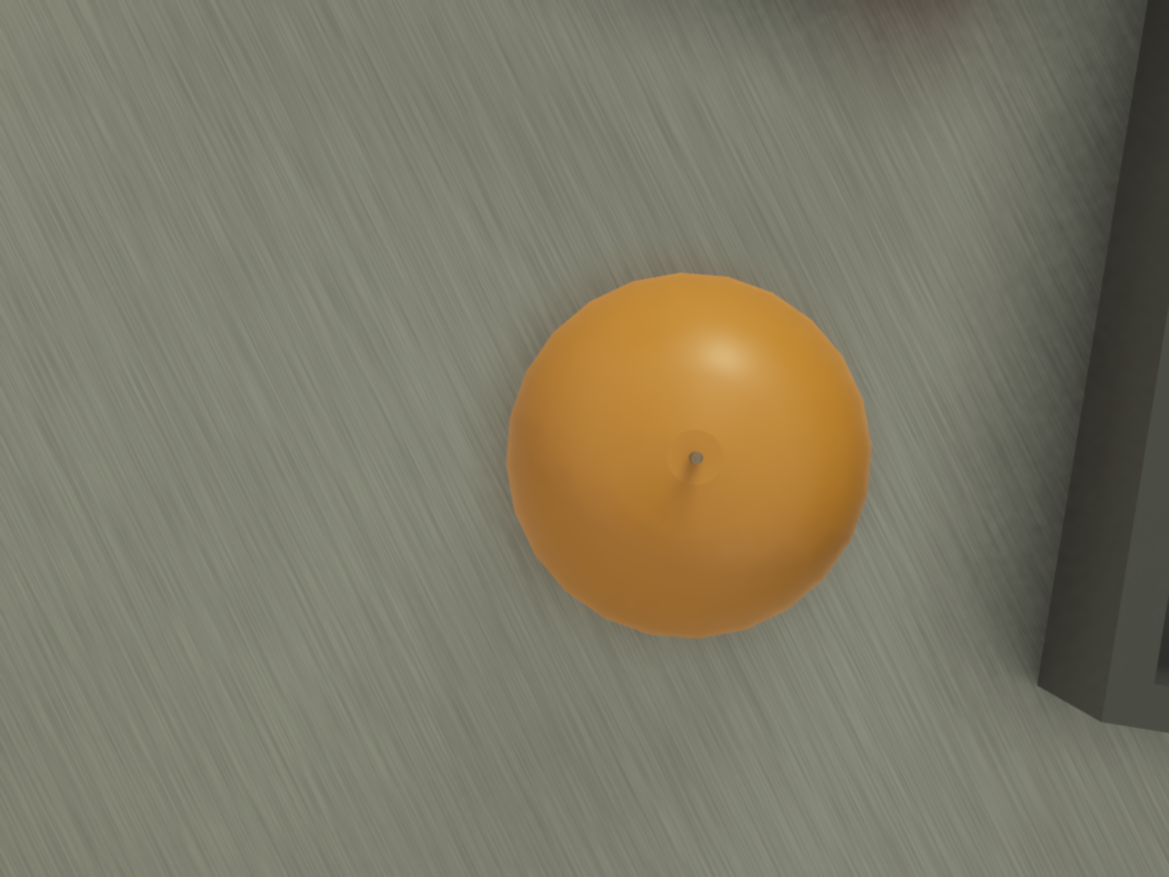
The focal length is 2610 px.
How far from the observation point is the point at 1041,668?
601 millimetres

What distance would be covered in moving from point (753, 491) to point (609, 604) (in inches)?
1.66

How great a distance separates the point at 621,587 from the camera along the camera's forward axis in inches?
21.39

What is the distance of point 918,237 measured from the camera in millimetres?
603

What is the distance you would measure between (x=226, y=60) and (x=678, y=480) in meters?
0.158

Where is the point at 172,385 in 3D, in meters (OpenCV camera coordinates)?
(-0.095, -0.012, 0.604)

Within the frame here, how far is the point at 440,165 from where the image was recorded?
0.603 m

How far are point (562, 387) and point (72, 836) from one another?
16.5 cm

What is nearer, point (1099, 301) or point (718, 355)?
point (718, 355)

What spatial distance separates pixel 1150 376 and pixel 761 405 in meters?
0.080

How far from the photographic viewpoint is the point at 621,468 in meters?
0.533

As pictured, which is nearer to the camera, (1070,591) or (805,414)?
(805,414)

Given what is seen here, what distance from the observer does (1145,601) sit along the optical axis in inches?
20.82

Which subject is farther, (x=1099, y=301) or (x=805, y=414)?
(x=1099, y=301)

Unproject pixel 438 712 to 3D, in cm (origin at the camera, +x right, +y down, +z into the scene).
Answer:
(-3.4, 6.4, 60.4)

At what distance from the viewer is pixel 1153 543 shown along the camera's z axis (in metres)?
0.529

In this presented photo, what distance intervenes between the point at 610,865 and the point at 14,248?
0.199m

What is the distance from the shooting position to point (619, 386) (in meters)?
0.535

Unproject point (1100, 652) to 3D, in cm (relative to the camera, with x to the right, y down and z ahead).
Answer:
(10.7, 4.4, 54.1)

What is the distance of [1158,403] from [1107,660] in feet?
0.175

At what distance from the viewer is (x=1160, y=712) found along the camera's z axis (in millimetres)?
529
